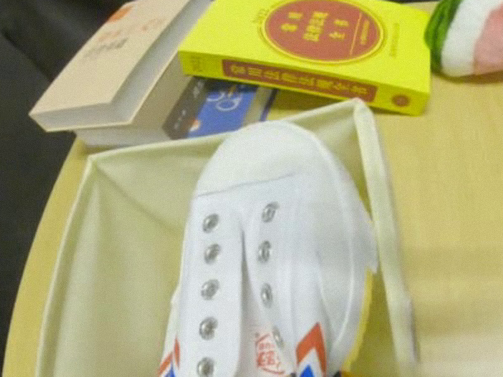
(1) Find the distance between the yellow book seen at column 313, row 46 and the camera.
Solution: 0.388 m
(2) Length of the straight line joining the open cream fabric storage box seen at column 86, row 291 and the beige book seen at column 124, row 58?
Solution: 0.320 m
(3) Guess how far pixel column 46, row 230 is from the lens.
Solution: 0.506 m
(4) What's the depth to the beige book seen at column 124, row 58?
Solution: 0.439 m
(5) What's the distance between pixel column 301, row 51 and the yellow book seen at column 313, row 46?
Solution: 0.015 m
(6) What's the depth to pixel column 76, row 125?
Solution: 0.441 m
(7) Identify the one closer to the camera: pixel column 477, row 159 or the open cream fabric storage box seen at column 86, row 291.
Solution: The open cream fabric storage box seen at column 86, row 291
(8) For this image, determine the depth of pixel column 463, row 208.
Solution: 0.308 m
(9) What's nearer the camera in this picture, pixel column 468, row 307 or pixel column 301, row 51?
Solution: Pixel column 468, row 307
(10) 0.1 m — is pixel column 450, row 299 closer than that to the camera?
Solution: No
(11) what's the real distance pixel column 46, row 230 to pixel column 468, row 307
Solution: 0.511 m
